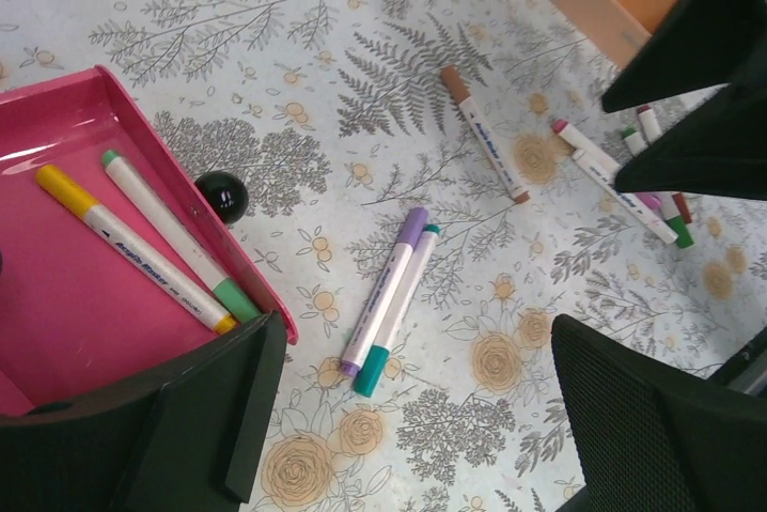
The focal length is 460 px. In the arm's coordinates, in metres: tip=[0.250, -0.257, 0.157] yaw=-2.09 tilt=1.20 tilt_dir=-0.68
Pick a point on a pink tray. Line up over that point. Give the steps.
Pink tray: pixel (42, 310)
Spot straight below the gripper: (324, 356)
Error right in the image ≈ -0.141 m
Error up in the image ≈ 0.015 m
Image right, in the arm's axes = (cos(yaw), sin(yaw)) = (cos(-2.09), sin(-2.09)) = (-0.496, -0.868)
Image up, in the arm's axes = (-sin(yaw), cos(yaw)) = (0.868, -0.496)
Move = error right × image right + error up × image up = -0.141 × (-0.496, -0.868) + 0.015 × (0.868, -0.496) = (0.083, 0.115) m
Target = tip + move = (0.250, -0.257) + (0.083, 0.115) = (0.333, -0.142) m
Length of the move = √(0.083² + 0.115²) = 0.142 m
Lined up before moving (within 0.02 m)? 0.142 ≥ 0.02, so no
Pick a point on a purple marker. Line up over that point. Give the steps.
Purple marker: pixel (386, 289)
Spot straight below the gripper: (324, 356)
Error right in the image ≈ 0.035 m
Error up in the image ≈ 0.043 m
Image right, in the arm's axes = (cos(yaw), sin(yaw)) = (cos(-2.09), sin(-2.09)) = (-0.496, -0.868)
Image up, in the arm's axes = (-sin(yaw), cos(yaw)) = (0.868, -0.496)
Move = error right × image right + error up × image up = 0.035 × (-0.496, -0.868) + 0.043 × (0.868, -0.496) = (0.020, -0.052) m
Target = tip + move = (0.250, -0.257) + (0.020, -0.052) = (0.270, -0.309) m
Length of the move = √(0.020² + (-0.052)²) = 0.056 m
Lined up before moving (within 0.02 m)? 0.056 ≥ 0.02, so no
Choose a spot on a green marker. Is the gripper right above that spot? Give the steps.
Green marker: pixel (175, 241)
Spot straight below the gripper: (324, 356)
Error right in the image ≈ -0.087 m
Error up in the image ≈ 0.056 m
Image right, in the arm's axes = (cos(yaw), sin(yaw)) = (cos(-2.09), sin(-2.09)) = (-0.496, -0.868)
Image up, in the arm's axes = (-sin(yaw), cos(yaw)) = (0.868, -0.496)
Move = error right × image right + error up × image up = -0.087 × (-0.496, -0.868) + 0.056 × (0.868, -0.496) = (0.092, 0.048) m
Target = tip + move = (0.250, -0.257) + (0.092, 0.048) = (0.342, -0.209) m
Length of the move = √(0.092² + 0.048²) = 0.104 m
Lined up (within 0.02 m)? 0.104 ≥ 0.02, so no
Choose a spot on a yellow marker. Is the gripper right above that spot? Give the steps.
Yellow marker: pixel (128, 245)
Spot straight below the gripper: (324, 356)
Error right in the image ≈ -0.109 m
Error up in the image ≈ 0.051 m
Image right, in the arm's axes = (cos(yaw), sin(yaw)) = (cos(-2.09), sin(-2.09)) = (-0.496, -0.868)
Image up, in the arm's axes = (-sin(yaw), cos(yaw)) = (0.868, -0.496)
Move = error right × image right + error up × image up = -0.109 × (-0.496, -0.868) + 0.051 × (0.868, -0.496) = (0.098, 0.069) m
Target = tip + move = (0.250, -0.257) + (0.098, 0.069) = (0.348, -0.188) m
Length of the move = √(0.098² + 0.069²) = 0.120 m
Lined up (within 0.02 m)? 0.120 ≥ 0.02, so no
